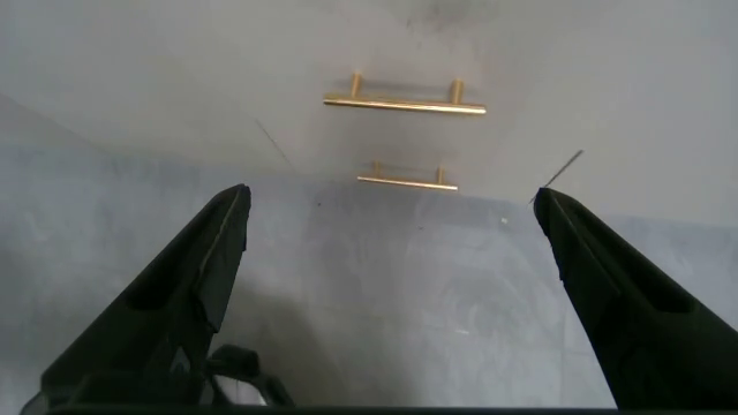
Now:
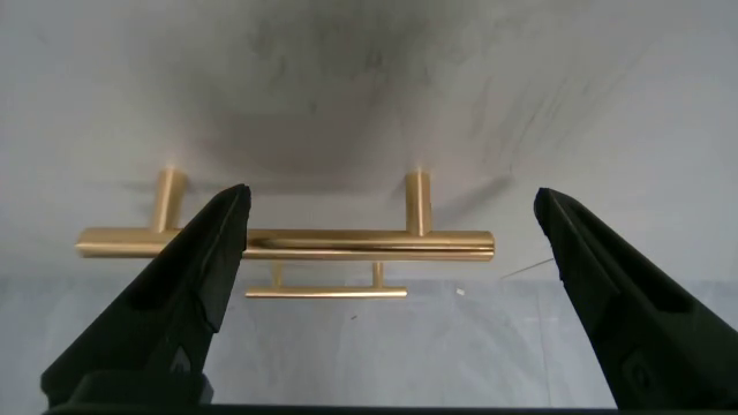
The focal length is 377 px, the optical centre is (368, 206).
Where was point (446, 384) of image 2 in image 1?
[483, 284]
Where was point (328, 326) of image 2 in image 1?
[401, 231]
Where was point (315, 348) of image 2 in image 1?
[390, 245]
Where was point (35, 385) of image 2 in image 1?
hidden
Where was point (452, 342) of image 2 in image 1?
[492, 256]
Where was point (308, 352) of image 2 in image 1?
[385, 246]
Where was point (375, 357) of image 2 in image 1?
[432, 257]
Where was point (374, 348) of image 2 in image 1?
[432, 251]
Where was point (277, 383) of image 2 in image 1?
[361, 263]
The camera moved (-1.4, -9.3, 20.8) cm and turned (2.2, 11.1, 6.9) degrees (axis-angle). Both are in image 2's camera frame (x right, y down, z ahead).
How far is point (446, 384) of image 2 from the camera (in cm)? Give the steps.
In image 1: (483, 284)
Lens distortion: small
Without the rotation = (483, 284) rotated by (-2.2, -11.1, -6.9) degrees = (416, 286)
Shift in y = 286 - 384 = -98 px
Pixels from centre = 286 - 206 = 80 px
Depth = (focal length * move down - pixels from centre * move ahead) / shift = (377 * (-9.3) - 80 * 20.8) / (-98) = (-3506.1 - 1664) / (-98) = -5170.1 / (-98) = 52.8 cm
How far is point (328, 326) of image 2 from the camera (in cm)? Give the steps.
In image 1: (401, 231)
Lens distortion: small
Without the rotation = (401, 231) rotated by (-2.2, -11.1, -6.9) degrees = (332, 246)
Shift in y = 246 - 326 = -80 px
Pixels from centre = 246 - 206 = 40 px
Depth = (focal length * move down - pixels from centre * move ahead) / shift = (377 * (-9.3) - 40 * 20.8) / (-80) = (-3506.1 - 832) / (-80) = -4338.1 / (-80) = 54.2 cm
